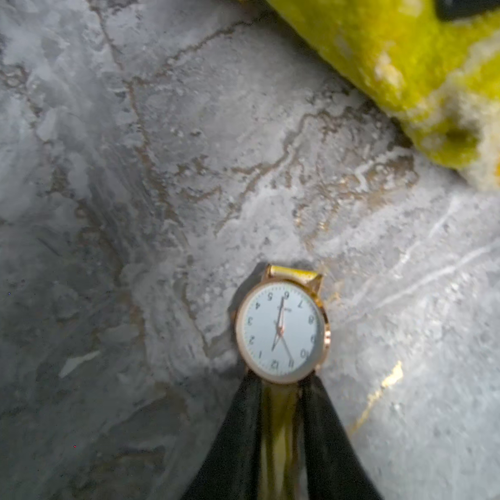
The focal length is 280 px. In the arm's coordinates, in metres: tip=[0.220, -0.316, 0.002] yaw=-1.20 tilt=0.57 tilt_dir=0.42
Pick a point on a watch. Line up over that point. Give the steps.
Watch: at (281, 317)
Going straight down, the gripper lands at: (285, 393)
Error right in the image ≈ -0.001 m
Error up in the image ≈ 0.026 m
Image right, in the arm's axes = (cos(yaw), sin(yaw)) = (cos(-1.20), sin(-1.20)) = (0.362, -0.932)
Image up, in the arm's axes = (-sin(yaw), cos(yaw)) = (0.932, 0.362)
Move = error right × image right + error up × image up = -0.001 × (0.362, -0.932) + 0.026 × (0.932, 0.362) = (0.024, 0.010) m
New position = tip + move = (0.220, -0.316) + (0.024, 0.010) = (0.244, -0.306) m
Length of the move = √(0.024² + 0.010²) = 0.026 m
Already lined up (within 0.02 m)? 0.026 ≥ 0.02, so no
